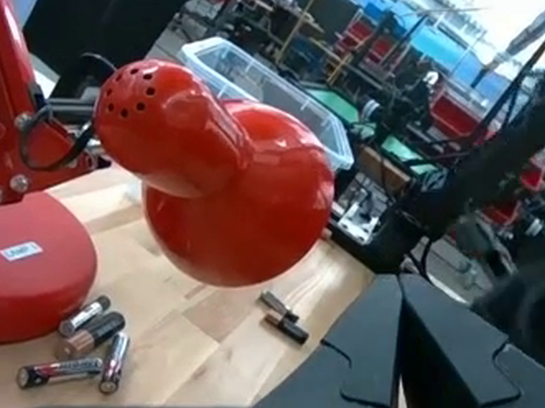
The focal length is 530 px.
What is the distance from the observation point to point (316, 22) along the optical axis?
5.46m

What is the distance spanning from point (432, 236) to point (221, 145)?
0.52 metres

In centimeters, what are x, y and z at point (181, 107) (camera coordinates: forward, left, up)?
(24.4, 3.9, 4.2)

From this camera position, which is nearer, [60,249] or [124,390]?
[124,390]

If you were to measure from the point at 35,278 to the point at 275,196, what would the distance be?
0.15 m

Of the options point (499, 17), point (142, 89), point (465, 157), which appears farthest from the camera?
point (499, 17)

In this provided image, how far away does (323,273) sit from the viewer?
64.9cm

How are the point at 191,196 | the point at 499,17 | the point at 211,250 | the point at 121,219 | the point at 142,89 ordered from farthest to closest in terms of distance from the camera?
the point at 499,17, the point at 121,219, the point at 211,250, the point at 191,196, the point at 142,89

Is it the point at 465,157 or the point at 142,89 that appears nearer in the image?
the point at 142,89

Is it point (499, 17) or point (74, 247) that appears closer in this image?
point (74, 247)

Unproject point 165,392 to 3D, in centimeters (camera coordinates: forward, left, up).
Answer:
(34.4, 6.5, -11.8)

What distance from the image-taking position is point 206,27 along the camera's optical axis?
5854mm

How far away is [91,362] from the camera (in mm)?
322

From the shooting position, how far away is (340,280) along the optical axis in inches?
25.78

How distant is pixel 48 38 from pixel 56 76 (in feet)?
0.69

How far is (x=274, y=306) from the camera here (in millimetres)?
504

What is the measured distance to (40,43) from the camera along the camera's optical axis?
3205 millimetres

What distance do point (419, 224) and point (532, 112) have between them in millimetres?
243

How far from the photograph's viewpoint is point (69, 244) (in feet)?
1.23

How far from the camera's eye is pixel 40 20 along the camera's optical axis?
3.17 metres

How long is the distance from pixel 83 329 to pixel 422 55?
520.2cm

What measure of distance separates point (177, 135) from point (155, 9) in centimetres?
328.0

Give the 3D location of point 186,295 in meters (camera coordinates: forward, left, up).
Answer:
(0.447, 0.067, -0.074)
